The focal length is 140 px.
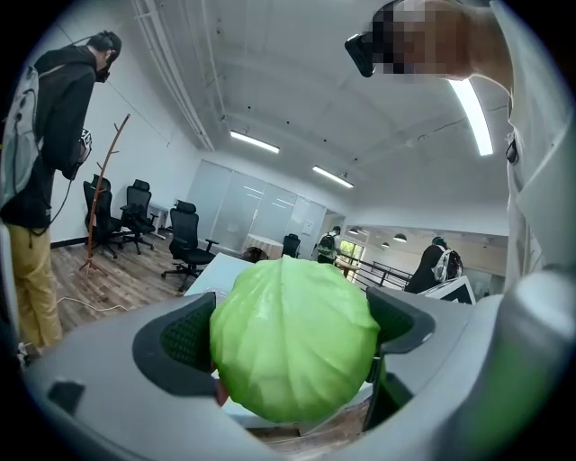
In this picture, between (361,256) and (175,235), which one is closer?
(175,235)

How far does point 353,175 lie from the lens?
3895mm

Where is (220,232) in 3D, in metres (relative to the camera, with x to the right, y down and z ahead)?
(-1.991, 0.115, 3.705)

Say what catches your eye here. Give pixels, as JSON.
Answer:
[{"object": "cabbage", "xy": [293, 337]}]

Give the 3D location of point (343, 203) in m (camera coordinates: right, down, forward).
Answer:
(1.984, -0.939, 4.715)

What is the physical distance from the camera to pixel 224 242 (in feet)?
12.324

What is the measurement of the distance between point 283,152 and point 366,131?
2.519 meters

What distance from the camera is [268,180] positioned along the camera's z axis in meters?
4.003

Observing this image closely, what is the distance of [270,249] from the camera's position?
3.065m

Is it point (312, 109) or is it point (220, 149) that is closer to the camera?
point (312, 109)

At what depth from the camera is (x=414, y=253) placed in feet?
11.974

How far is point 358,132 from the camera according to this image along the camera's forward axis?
2498 millimetres

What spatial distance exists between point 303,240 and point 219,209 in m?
2.777

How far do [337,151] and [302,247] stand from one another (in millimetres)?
3063

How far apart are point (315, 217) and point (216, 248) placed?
3.218m

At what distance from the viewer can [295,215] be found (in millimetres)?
4293

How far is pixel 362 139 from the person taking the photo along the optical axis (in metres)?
2.628

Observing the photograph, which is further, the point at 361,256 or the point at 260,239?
the point at 361,256
